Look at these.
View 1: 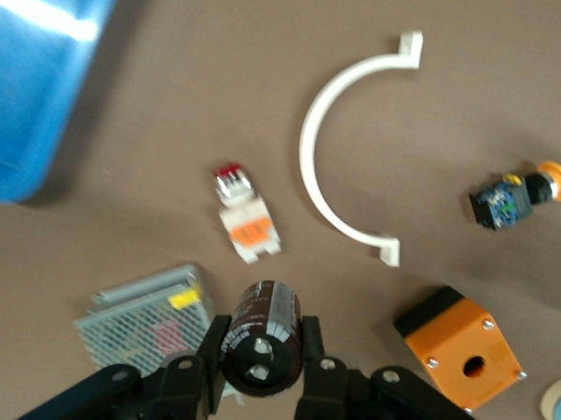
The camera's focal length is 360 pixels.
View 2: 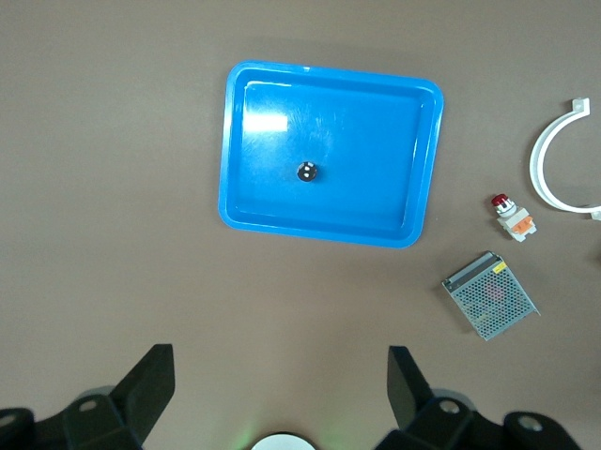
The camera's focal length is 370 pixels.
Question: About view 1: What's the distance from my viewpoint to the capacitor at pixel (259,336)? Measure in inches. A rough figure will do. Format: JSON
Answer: {"value_in": 5}

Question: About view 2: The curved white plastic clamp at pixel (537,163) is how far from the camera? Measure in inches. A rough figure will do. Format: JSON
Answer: {"value_in": 22}

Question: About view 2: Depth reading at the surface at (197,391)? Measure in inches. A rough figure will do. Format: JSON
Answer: {"value_in": 27}

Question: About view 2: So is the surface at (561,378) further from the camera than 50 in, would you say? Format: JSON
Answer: {"value": false}

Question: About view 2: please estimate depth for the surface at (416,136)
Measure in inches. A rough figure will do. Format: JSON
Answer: {"value_in": 23}

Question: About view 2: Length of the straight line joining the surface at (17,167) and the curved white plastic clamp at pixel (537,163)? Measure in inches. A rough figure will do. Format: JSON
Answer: {"value_in": 34}

